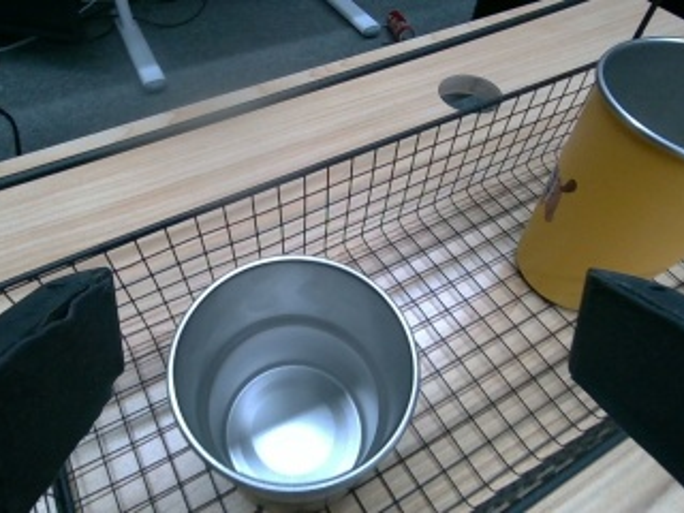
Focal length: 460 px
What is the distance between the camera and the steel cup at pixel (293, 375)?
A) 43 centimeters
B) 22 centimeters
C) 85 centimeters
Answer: B
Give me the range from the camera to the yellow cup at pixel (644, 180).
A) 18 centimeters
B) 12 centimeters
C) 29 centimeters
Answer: A
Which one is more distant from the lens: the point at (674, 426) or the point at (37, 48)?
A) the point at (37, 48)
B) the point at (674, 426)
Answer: A
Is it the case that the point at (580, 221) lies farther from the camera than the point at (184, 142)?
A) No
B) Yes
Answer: A
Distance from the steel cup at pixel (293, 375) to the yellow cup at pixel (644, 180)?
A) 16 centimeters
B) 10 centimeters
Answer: A
